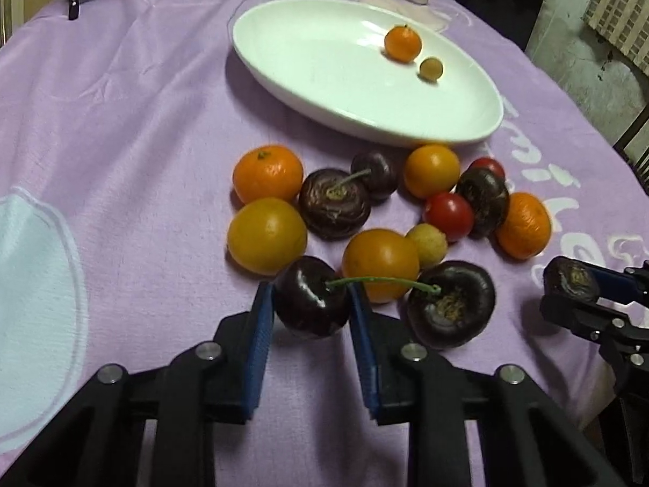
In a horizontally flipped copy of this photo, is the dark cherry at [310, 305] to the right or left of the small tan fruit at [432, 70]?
right

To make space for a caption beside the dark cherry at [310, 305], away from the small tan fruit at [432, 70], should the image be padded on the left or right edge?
left

